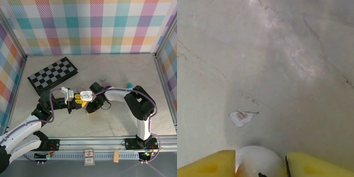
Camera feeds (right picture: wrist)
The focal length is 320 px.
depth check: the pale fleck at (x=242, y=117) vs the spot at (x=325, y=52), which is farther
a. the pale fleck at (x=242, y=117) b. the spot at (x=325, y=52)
a
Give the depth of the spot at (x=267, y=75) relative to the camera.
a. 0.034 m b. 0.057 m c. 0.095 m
c
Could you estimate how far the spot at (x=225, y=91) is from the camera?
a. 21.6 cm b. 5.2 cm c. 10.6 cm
c
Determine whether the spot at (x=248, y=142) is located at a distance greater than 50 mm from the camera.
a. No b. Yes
b
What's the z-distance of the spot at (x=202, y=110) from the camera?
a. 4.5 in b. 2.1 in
a
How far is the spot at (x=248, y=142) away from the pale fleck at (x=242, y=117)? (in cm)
0.8 cm
